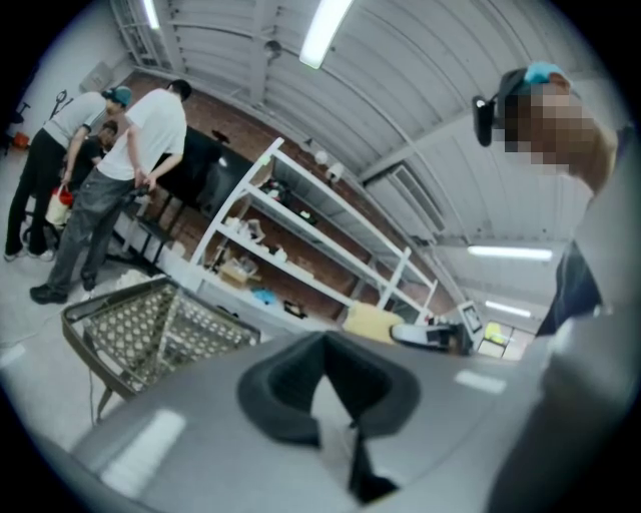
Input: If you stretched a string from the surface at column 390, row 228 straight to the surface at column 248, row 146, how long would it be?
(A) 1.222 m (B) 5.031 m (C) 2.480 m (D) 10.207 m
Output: (C)
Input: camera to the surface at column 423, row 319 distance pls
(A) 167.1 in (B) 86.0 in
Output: (B)
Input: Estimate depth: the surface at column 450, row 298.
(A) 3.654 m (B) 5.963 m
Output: (A)
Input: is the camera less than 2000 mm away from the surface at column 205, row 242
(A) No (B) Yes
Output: (B)
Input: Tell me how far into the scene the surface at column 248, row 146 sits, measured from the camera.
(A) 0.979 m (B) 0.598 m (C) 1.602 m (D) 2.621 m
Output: (C)
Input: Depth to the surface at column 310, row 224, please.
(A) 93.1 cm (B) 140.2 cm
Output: (B)
